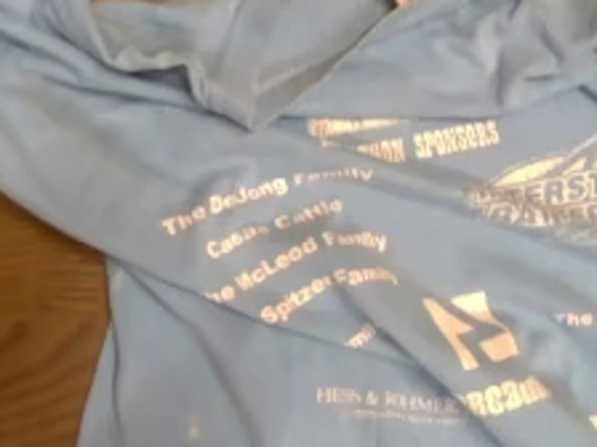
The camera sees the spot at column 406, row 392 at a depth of 42.2 cm.
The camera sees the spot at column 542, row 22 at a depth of 45.7 cm.
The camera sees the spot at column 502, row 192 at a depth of 44.6 cm.
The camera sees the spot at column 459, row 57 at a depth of 44.9 cm.
